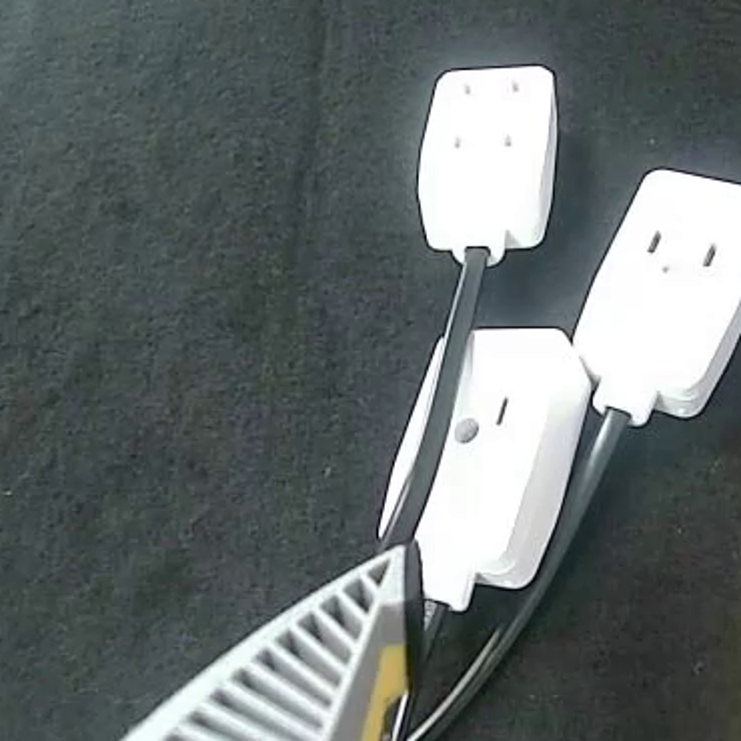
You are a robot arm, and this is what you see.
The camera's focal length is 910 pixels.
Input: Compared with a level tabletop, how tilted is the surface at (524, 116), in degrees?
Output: 6
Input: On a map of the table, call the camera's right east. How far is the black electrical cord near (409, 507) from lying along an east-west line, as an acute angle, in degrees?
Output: 77
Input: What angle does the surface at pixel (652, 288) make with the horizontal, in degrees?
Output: 3
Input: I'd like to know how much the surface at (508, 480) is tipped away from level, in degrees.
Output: 4
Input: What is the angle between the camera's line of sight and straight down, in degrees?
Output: 34
